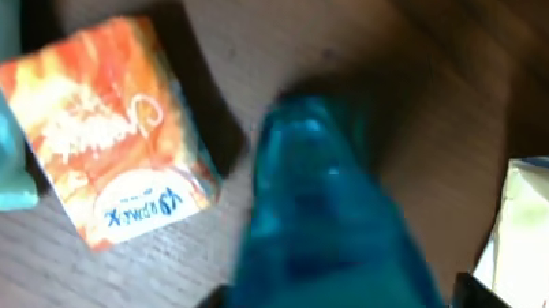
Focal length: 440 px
how far is it the point at [19, 19] to the point at [100, 255]
[m] Tell me briefly.
=> Straight line: 0.100 metres.
From where this photo was taken, how far away is the point at [71, 25] in m? Tell me briefly.
=> About 0.181 metres.
Estimate how far from the lens the point at [111, 25] is. [m] Answer in a sentence.
=> The camera is 0.156 metres from the point at [111, 25].
From the camera, how far is the point at [100, 255] in m? Tell me briefly.
=> Estimated at 0.206 metres.
Any idea how far the point at [71, 25] is from the point at [230, 126] in m? Answer in a sentence.
=> I'd say 0.071 metres.
What's the z-distance of the point at [286, 115] from the camera in m? Tell me briefly.
=> Maybe 0.178 metres.
